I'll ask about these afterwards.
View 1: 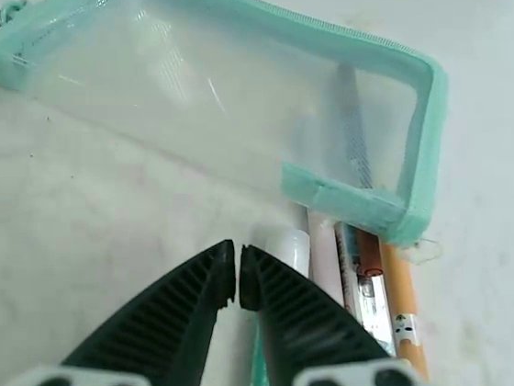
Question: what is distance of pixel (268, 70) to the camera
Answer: Maybe 25.4 centimeters.

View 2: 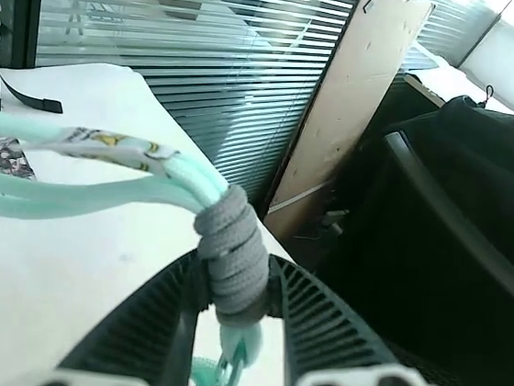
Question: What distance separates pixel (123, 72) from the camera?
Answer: Roughly 73.3 centimeters from the viewpoint.

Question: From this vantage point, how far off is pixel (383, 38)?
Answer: 107.2 centimeters from the camera.

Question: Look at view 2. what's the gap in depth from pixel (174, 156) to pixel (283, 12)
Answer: Roughly 79.6 centimeters.

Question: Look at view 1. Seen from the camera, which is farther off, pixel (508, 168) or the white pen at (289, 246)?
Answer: pixel (508, 168)

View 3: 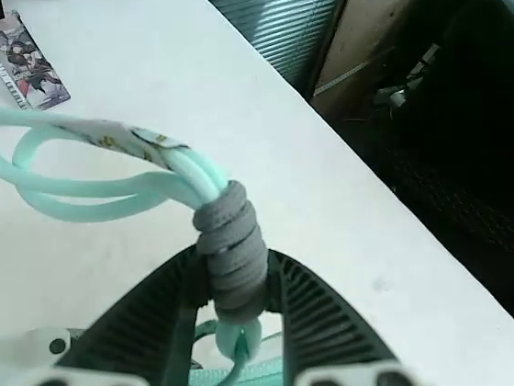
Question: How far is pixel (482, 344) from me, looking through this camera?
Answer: I'd say 42.9 centimeters.

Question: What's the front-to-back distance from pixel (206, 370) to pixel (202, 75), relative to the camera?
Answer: 19.9 centimeters.

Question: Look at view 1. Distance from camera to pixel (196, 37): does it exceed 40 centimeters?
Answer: Nope.

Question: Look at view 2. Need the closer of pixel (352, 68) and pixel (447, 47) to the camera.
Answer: Looks like pixel (352, 68).

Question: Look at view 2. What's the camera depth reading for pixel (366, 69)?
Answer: Approximately 111.9 centimeters.

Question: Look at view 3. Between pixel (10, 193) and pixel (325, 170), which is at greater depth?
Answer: Probably pixel (325, 170).

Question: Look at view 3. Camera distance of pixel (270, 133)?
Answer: The depth is 50.4 centimeters.

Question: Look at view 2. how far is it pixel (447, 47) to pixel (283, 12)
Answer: Close to 84.1 centimeters.

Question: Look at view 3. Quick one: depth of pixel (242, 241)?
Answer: 11.7 centimeters, roughly.

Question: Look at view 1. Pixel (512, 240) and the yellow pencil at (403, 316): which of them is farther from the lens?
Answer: Pixel (512, 240), by depth.

